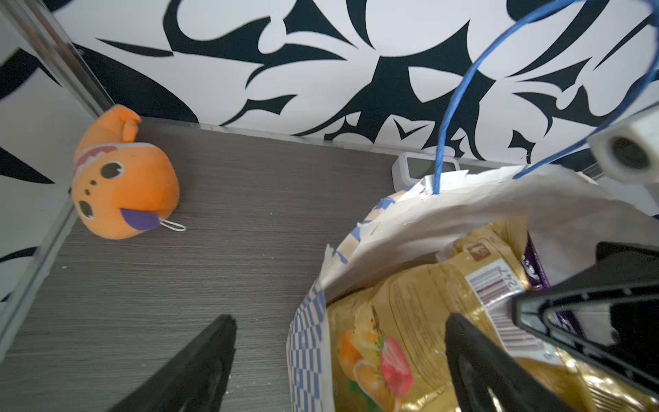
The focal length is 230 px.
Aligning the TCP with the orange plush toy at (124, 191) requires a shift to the left.
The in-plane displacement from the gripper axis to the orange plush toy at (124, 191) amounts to 26 cm to the left and 3 cm down.
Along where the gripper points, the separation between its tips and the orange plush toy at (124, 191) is 19 cm.
